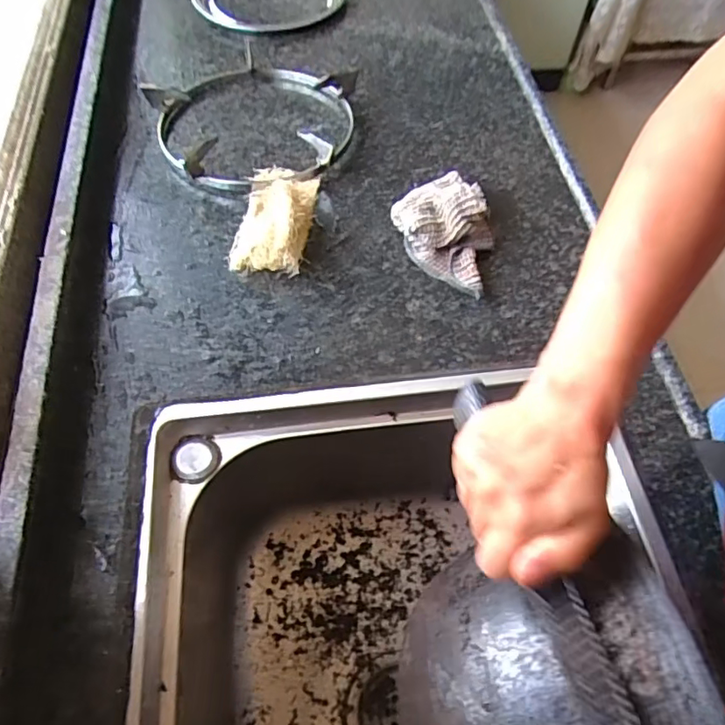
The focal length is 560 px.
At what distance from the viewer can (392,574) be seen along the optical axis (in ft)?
1.928

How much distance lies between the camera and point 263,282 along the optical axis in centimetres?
55.0

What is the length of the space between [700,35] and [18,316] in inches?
93.94

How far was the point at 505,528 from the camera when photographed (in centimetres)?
29.1

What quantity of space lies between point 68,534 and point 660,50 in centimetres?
236.8

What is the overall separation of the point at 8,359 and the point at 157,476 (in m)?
0.156

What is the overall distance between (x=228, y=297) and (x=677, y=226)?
0.376 metres

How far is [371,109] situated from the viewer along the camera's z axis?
71.5 centimetres

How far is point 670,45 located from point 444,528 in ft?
6.862

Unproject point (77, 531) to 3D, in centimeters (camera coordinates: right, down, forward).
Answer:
(-20.9, 12.5, 40.6)

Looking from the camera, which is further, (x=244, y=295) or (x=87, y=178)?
(x=87, y=178)

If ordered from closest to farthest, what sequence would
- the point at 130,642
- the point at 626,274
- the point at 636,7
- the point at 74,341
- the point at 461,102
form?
the point at 626,274, the point at 130,642, the point at 74,341, the point at 461,102, the point at 636,7

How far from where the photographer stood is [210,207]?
2.016ft

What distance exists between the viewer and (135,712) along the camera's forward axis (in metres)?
0.353

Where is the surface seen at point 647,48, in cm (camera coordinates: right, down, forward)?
(95.8, -105.2, 194.9)

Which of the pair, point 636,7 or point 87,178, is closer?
point 87,178

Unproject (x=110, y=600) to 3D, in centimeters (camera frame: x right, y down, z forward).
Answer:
(-17.6, 16.7, 38.5)

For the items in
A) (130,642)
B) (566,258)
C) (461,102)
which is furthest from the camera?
(461,102)

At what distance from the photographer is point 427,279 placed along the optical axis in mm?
555

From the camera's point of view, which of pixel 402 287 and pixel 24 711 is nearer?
pixel 24 711

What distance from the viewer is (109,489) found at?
0.429 metres

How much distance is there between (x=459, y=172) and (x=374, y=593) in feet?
1.531

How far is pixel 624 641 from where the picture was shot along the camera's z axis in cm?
27.4
